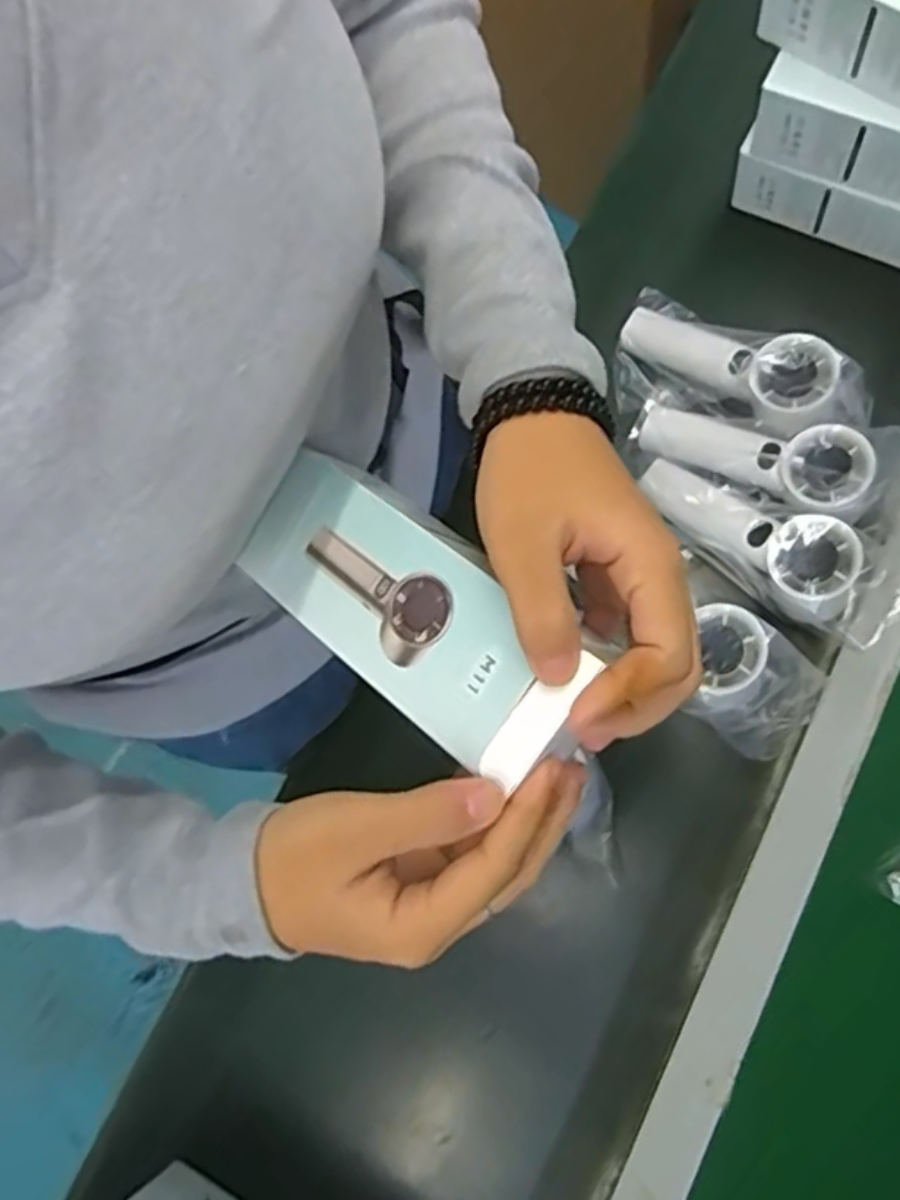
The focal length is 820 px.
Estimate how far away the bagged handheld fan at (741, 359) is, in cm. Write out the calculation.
Endpoints: (636, 304), (868, 421)
True span ≈ 18.1 cm
Span in pixels = √((868 − 636)² + (421 − 304)²) = 260 px
Distance from the camera = focal length × true span ÷ span in pixels = 820 × 18.1 ÷ 260 = 57.1 cm
